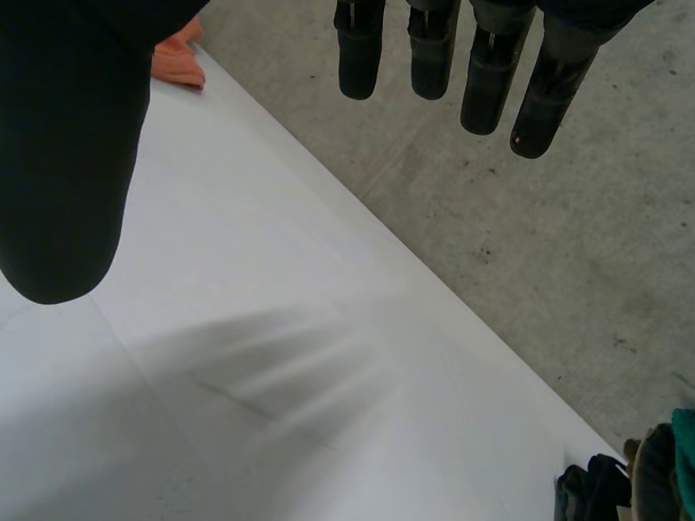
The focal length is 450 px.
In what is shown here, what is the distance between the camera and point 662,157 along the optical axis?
55.9 cm

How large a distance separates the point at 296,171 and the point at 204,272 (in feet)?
1.14

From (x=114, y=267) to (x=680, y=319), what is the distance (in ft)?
2.06

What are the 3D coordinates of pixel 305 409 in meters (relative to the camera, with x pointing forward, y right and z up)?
(0.241, -0.022, -0.080)

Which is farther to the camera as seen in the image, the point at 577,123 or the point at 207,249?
the point at 577,123

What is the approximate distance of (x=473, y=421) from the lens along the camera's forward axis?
36.4 cm

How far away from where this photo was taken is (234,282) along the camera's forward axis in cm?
29.0

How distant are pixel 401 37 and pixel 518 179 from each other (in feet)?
0.96

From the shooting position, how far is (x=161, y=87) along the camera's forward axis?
500 mm

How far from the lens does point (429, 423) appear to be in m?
0.31

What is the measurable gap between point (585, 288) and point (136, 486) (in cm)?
59.6

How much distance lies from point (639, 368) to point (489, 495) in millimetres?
399

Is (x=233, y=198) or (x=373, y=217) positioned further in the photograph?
(x=373, y=217)

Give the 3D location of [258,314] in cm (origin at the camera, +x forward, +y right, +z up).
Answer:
(28.0, -5.5, -3.4)

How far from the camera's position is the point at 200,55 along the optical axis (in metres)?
0.81

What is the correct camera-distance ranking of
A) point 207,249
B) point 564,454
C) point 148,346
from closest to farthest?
1. point 148,346
2. point 207,249
3. point 564,454

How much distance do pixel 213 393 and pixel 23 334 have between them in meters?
0.08

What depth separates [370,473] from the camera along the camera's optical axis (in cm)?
23.6

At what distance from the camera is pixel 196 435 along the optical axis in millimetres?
184

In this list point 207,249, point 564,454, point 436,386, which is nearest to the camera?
point 207,249

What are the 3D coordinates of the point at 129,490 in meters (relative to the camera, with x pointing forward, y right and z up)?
(0.151, -0.074, -0.078)

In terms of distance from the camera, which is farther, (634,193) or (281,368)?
(634,193)

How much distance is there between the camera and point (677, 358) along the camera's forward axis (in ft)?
1.83
